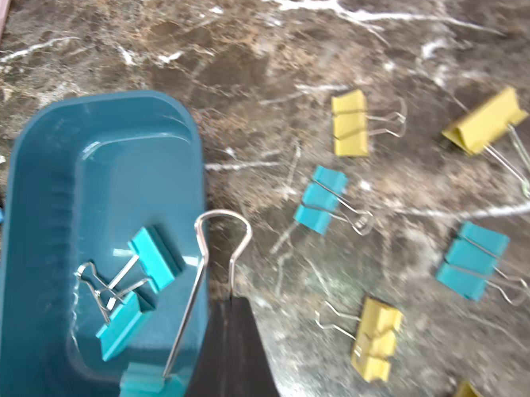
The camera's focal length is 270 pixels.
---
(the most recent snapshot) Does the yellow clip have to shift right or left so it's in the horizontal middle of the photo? left
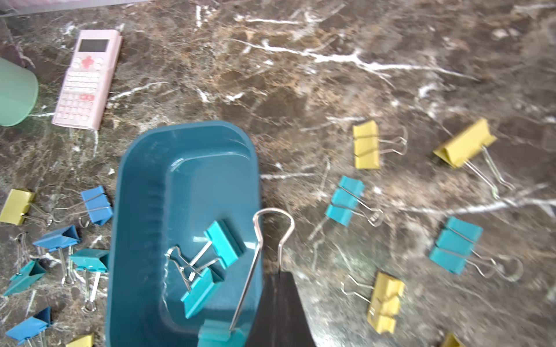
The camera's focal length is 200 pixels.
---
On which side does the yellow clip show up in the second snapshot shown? right
